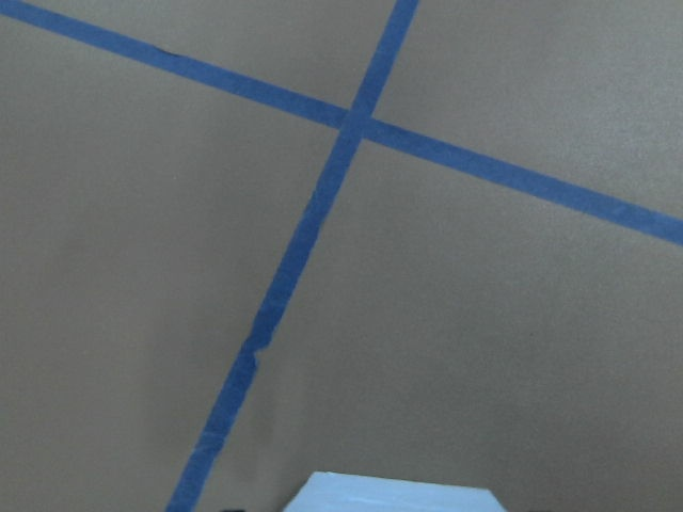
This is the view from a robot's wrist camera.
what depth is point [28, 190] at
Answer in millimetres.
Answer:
about 220 mm
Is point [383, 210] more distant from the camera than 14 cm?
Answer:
yes
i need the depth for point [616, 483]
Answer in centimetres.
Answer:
about 17.0 cm
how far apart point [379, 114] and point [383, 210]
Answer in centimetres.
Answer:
about 4.3 cm
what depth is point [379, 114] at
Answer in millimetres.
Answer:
about 211 mm
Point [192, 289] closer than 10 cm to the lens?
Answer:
no
